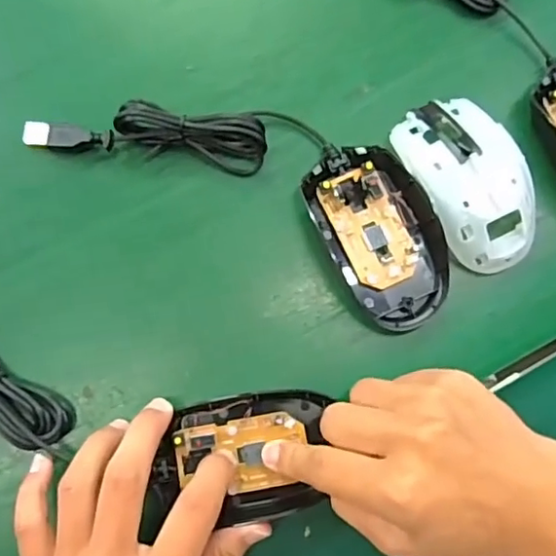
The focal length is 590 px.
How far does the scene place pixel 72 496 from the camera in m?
0.265

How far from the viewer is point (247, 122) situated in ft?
1.075

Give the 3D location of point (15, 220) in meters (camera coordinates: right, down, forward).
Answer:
(-0.148, -0.032, 0.334)

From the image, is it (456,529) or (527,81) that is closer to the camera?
(456,529)

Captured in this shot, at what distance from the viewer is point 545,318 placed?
1.119ft

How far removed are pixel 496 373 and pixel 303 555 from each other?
14.3 centimetres

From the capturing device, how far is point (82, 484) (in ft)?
0.873

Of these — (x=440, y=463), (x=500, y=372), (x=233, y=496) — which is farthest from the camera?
(x=500, y=372)

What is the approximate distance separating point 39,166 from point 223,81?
0.116 metres

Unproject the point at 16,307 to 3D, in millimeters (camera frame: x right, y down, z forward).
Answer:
(-144, 16, 326)

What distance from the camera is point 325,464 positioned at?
10.39 inches

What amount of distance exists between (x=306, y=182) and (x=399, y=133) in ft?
0.205

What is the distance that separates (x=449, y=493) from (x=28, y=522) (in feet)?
0.611

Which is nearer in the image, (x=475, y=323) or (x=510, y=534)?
(x=510, y=534)

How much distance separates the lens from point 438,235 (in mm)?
325

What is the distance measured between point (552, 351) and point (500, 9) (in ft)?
0.683

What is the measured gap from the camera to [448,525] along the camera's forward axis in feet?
0.796

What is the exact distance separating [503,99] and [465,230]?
0.095 m

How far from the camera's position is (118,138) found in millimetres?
332

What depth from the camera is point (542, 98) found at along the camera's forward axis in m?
0.352

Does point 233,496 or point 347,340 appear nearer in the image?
point 233,496

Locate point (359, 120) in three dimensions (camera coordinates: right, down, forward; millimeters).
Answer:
(47, -92, 346)

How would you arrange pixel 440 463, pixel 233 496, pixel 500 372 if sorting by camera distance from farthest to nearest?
1. pixel 500 372
2. pixel 233 496
3. pixel 440 463
